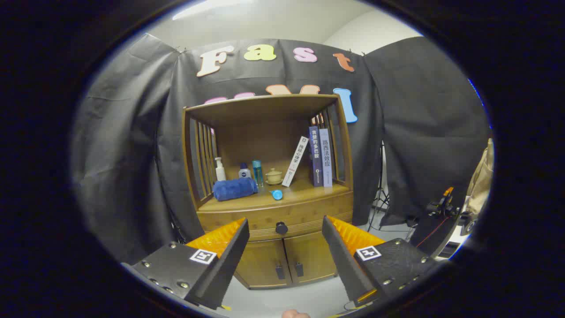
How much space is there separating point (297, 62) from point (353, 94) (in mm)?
517

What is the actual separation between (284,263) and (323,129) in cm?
62.4

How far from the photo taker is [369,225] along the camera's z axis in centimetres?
115.8

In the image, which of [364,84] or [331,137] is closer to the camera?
[331,137]

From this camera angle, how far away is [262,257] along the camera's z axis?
428mm

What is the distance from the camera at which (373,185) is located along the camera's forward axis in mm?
1029

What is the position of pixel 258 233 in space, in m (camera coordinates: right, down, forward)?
(-0.088, 0.257, 0.418)

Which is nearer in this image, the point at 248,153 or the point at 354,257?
the point at 354,257

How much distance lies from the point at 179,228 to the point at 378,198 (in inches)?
65.61

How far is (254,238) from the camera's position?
0.417 meters

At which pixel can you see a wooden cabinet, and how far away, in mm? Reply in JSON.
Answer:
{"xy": [273, 177], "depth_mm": 686}

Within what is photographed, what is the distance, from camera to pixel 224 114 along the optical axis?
1.698 feet

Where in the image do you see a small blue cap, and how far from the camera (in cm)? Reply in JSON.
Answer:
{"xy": [276, 194], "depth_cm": 46.2}

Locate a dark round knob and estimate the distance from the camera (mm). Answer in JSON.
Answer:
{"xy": [281, 228], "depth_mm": 402}

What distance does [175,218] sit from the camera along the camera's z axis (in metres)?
0.617

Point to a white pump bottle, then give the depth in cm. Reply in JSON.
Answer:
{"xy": [219, 170], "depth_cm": 65.0}

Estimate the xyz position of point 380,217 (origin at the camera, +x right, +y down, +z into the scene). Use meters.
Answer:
(1.047, 0.671, 1.252)

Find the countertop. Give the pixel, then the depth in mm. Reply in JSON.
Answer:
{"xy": [304, 190], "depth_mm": 553}

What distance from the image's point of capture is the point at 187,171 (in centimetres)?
38.2

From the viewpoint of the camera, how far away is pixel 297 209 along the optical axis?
1.419 ft

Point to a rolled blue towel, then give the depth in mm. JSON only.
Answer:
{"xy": [235, 188], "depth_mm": 513}

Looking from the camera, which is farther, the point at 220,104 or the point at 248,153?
the point at 248,153

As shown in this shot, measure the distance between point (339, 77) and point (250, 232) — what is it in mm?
1279
